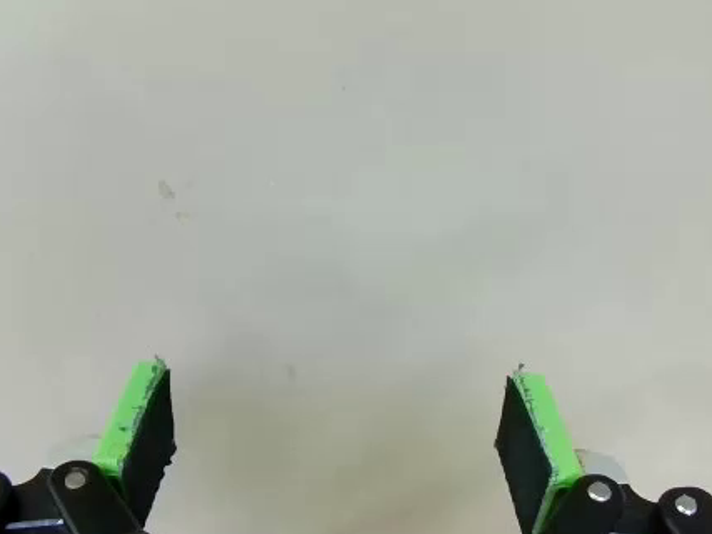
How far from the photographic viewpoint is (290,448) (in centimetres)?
23.9

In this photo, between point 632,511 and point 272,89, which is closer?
point 632,511

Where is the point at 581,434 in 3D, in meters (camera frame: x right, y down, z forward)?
(0.094, 0.070, 0.233)

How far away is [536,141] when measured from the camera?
0.240m

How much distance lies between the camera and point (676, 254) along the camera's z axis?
0.234 metres

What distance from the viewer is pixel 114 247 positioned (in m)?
0.248

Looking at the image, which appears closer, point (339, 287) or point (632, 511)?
point (632, 511)

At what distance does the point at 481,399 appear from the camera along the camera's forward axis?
9.29 inches

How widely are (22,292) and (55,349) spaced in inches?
1.25

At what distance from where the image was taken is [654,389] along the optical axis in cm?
23.2

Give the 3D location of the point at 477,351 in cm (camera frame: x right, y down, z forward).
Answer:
(4.9, 3.4, 23.7)

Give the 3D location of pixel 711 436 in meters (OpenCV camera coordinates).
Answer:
(0.158, 0.076, 0.229)

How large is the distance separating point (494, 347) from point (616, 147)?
0.099 meters

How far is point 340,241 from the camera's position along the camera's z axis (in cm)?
24.2

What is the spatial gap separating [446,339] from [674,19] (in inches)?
7.14

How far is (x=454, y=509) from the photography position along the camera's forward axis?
0.234m

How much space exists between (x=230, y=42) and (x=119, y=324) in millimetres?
133

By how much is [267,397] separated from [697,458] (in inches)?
7.48

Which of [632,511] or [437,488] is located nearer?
[632,511]

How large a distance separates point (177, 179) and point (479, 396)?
0.154 m

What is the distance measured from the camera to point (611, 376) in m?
0.233
